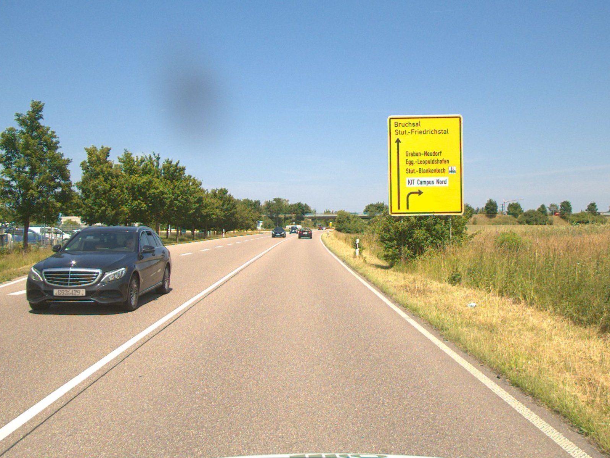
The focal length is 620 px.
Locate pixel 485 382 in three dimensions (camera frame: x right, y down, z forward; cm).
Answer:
(181, 146, 616)

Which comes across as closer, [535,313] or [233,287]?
[535,313]

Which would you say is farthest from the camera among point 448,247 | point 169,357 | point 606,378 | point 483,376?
point 448,247

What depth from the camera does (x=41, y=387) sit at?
5.80 metres

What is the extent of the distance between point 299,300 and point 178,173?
5405 cm

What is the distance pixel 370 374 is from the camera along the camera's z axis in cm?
637

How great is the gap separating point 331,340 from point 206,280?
30.0 feet

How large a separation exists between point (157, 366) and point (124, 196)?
1602 inches

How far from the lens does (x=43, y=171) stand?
33.8m

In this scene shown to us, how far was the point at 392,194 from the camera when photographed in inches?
899

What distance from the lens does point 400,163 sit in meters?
22.8

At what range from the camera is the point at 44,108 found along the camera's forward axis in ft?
114

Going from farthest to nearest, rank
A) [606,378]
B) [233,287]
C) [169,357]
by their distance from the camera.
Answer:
[233,287]
[169,357]
[606,378]

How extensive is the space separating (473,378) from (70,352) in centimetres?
462

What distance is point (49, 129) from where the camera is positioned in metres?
35.0

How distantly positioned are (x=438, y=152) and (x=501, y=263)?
8910 millimetres

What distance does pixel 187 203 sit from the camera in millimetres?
64571

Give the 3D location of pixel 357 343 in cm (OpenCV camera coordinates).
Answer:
(69, 144, 817)

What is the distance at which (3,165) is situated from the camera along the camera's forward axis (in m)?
33.9

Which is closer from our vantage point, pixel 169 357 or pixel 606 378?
pixel 606 378

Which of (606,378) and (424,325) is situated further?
(424,325)

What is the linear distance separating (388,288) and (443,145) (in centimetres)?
964

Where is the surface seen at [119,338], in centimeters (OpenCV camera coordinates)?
(-247, 140, 824)
